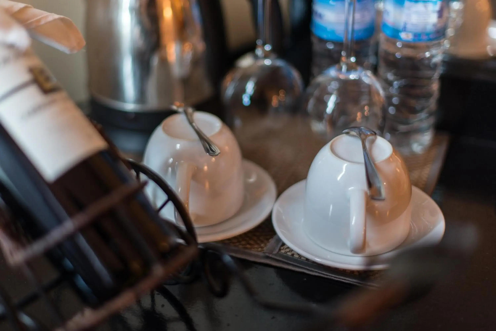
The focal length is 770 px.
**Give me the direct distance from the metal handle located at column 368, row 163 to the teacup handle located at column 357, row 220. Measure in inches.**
2.0

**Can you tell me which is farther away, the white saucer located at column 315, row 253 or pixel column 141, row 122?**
pixel column 141, row 122

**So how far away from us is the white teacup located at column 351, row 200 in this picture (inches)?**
24.9

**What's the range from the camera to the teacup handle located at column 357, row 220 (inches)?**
24.5

